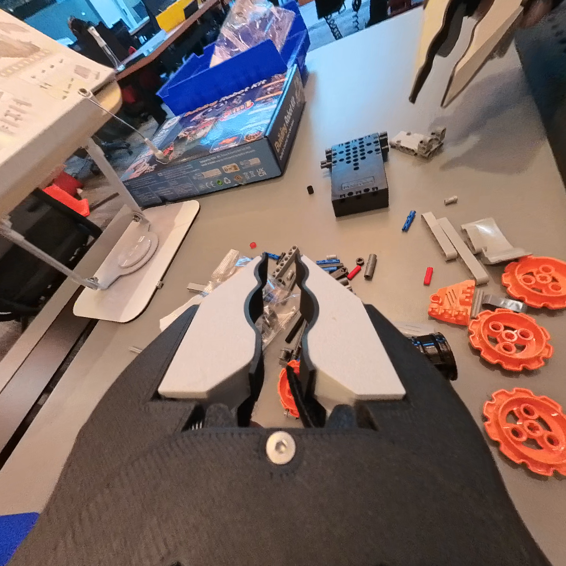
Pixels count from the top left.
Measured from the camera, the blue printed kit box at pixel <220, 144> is 35.2 centimeters away.
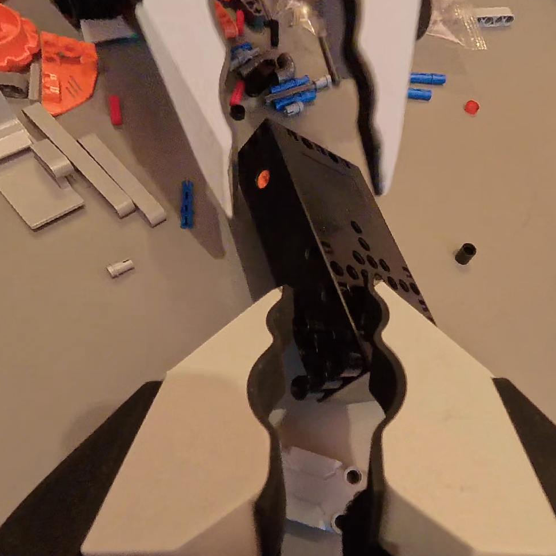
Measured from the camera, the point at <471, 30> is 29.7 centimeters away.
